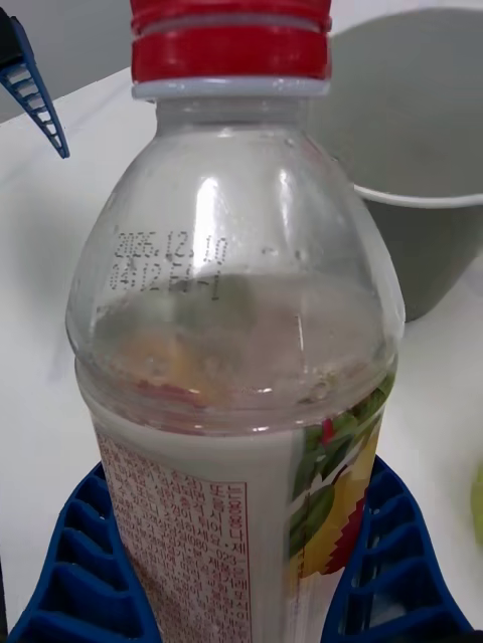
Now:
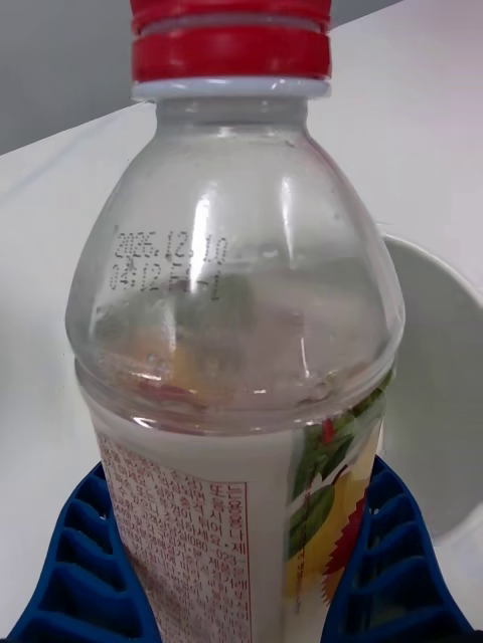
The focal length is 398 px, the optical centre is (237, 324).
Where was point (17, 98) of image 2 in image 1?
[83, 39]
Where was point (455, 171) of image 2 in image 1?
out of view
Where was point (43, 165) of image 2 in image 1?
[107, 96]
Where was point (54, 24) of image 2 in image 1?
out of view
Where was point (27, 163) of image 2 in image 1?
[92, 96]
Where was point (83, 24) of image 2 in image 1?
out of view
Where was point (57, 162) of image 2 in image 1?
[119, 93]
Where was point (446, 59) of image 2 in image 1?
out of view
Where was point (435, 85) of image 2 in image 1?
out of view
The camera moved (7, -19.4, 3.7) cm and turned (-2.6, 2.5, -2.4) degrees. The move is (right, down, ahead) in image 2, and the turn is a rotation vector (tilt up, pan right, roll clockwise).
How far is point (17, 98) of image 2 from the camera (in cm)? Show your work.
Same point in image 1: (83, 39)
Lens distortion: too large to triangulate
Depth ~ 63.5 cm
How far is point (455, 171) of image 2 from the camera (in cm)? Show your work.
Same point in image 1: out of view, so can't triangulate
Depth ~ 55.2 cm
